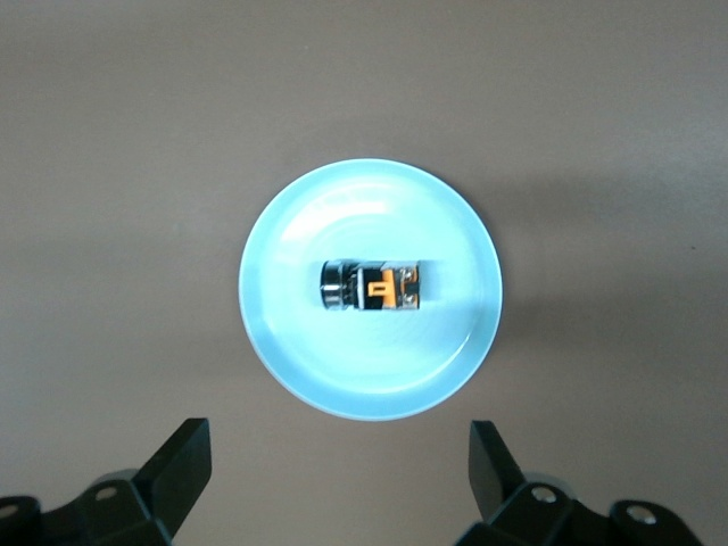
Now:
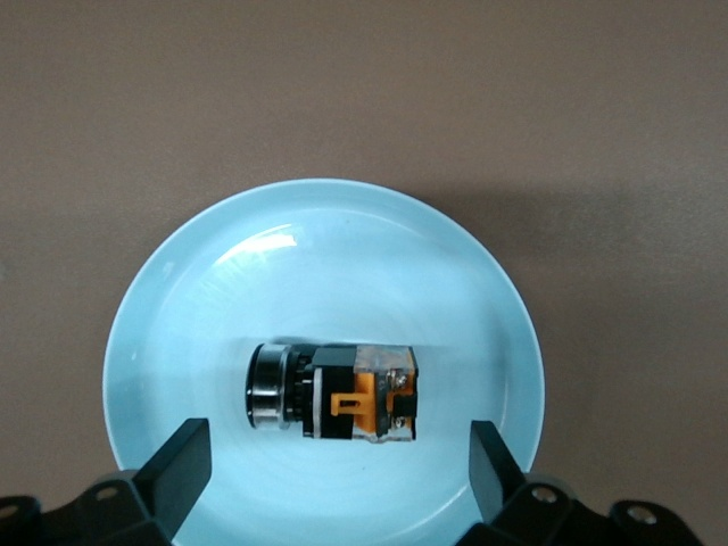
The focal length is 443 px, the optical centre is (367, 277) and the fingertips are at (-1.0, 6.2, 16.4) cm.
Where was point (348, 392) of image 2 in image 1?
[378, 281]
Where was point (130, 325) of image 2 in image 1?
[252, 256]
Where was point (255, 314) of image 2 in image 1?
[324, 246]
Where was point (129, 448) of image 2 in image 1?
[255, 324]
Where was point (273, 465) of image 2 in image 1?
[338, 329]
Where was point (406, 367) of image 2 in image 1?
[412, 267]
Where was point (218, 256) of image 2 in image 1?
[301, 211]
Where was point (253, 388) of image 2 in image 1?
[324, 286]
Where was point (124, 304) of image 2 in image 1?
[248, 244]
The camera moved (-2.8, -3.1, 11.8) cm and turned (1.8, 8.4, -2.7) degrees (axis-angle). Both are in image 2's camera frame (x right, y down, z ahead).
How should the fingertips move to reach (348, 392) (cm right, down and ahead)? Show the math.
Same point in image 1: (378, 281)
Lens distortion: small
Corrected for the turn = (378, 281) rotated by (-1.8, -8.4, 2.7) degrees = (312, 294)
Shift in y = 294 - 392 = -98 px
Pixels from centre = 294 - 277 = 17 px
Depth = (focal length * move down - pixels from centre * move ahead) / shift = (443 * (-3.1) - 17 * 11.8) / (-98) = (-1373.3 - 200.6) / (-98) = -1573.9 / (-98) = 16.1 cm
Right of the camera = (x - centre x) * depth / focal length = (348 - 367) * 16.1 / 443 = -0.7 cm
Down from the camera = (y - centre y) * depth / focal length = (392 - 277) * 16.1 / 443 = 4.2 cm
From the fingertips = (right, down, depth) - fingertips = (-0.7, 4.2, 16.1) - (-1.0, 6.2, 16.4) = (0.3, -2.0, -0.3) cm
If I closed now, would that point be between the fingertips? no
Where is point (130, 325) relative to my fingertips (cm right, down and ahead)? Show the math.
Same point in image 1: (252, 256)
Lens distortion: small
Corrected for the turn = (252, 256) rotated by (-1.8, -8.4, 2.7) degrees = (180, 262)
Shift in y = 262 - 325 = -63 px
Pixels from centre = 262 - 277 = -15 px
Depth = (focal length * move down - pixels from centre * move ahead) / shift = (443 * (-3.1) - (-15) * 11.8) / (-63) = (-1373.3 - (-177)) / (-63) = -1196.3 / (-63) = 19.0 cm
Right of the camera = (x - centre x) * depth / focal length = (130 - 367) * 19.0 / 443 = -10.2 cm
Down from the camera = (y - centre y) * depth / focal length = (325 - 277) * 19.0 / 443 = 2.1 cm
From the fingertips = (right, down, depth) - fingertips = (-10.2, 2.1, 19.0) - (-1.0, 6.2, 16.4) = (-9.2, -4.1, 2.6) cm
If I closed now, would that point be between the fingertips? no
